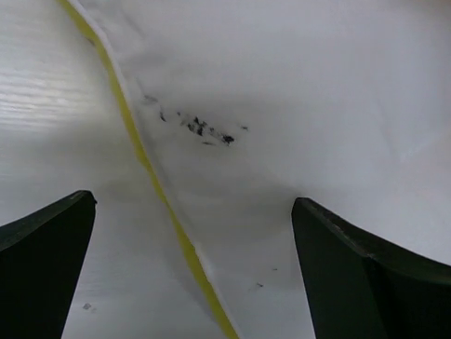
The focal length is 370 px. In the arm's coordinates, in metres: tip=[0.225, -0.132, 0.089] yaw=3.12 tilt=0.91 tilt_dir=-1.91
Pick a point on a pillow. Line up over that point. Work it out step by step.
Pillow: pixel (299, 56)
Where the gripper would land: (151, 186)
Offset right in the image ≈ 0.075 m
Offset up in the image ≈ 0.075 m
Image right, in the arm's axes = (cos(yaw), sin(yaw)) = (cos(3.12), sin(3.12)) = (-1.000, 0.022)
Image up, in the arm's axes = (-sin(yaw), cos(yaw)) = (-0.022, -1.000)
Move = offset right × image right + offset up × image up = 0.075 × (-1.000, 0.022) + 0.075 × (-0.022, -1.000) = (-0.077, -0.073) m
Goal = tip + move = (0.225, -0.132) + (-0.077, -0.073) = (0.148, -0.205) m
Length of the move = √((-0.077)² + (-0.073)²) = 0.106 m
Lined up before moving (within 0.02 m)? 0.106 ≥ 0.02, so no
